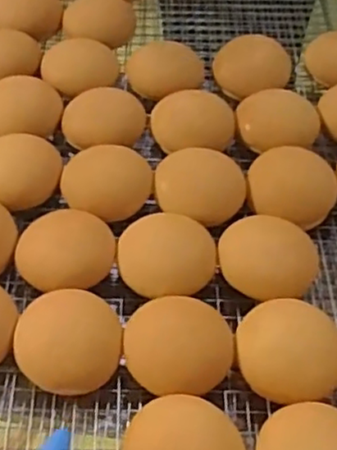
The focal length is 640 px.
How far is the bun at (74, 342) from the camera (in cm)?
59.5
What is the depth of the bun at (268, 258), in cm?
65.3
